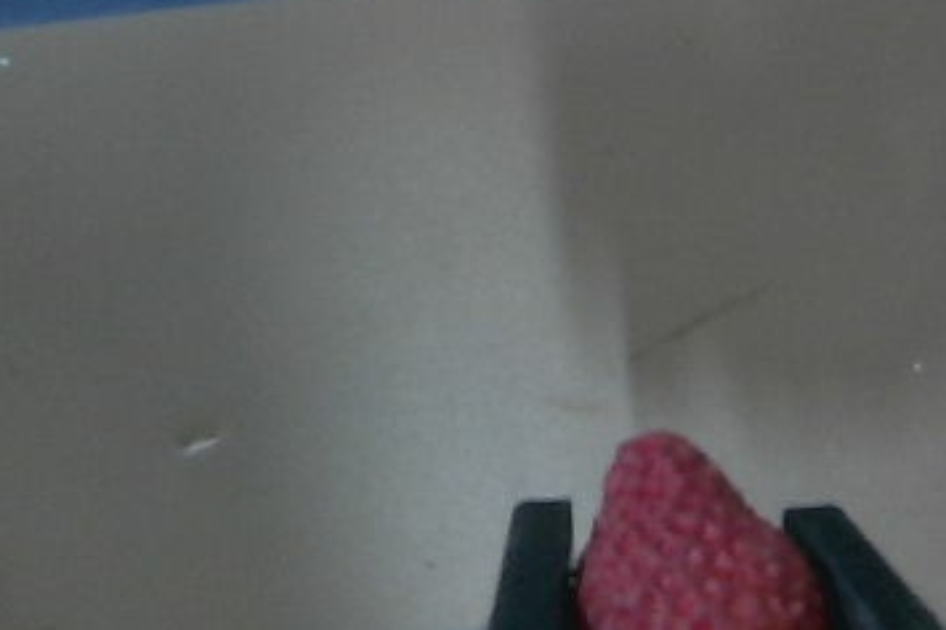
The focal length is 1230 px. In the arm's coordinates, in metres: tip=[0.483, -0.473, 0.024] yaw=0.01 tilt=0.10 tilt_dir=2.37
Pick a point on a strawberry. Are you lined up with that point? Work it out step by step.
Strawberry: at (697, 594)
Spot straight below the gripper: (685, 578)
Offset right in the image ≈ 0.002 m
Offset up in the image ≈ 0.010 m
Image right, in the arm's axes = (cos(yaw), sin(yaw)) = (cos(0.01), sin(0.01)) = (1.000, 0.010)
Image up, in the arm's axes = (-sin(yaw), cos(yaw)) = (-0.010, 1.000)
Move = offset right × image right + offset up × image up = 0.002 × (1.000, 0.010) + 0.010 × (-0.010, 1.000) = (0.002, 0.010) m
Target = tip + move = (0.483, -0.473) + (0.002, 0.010) = (0.485, -0.463) m
Length of the move = √(0.002² + 0.010²) = 0.010 m
Lined up (within 0.02 m)? 0.010 < 0.02, so yes
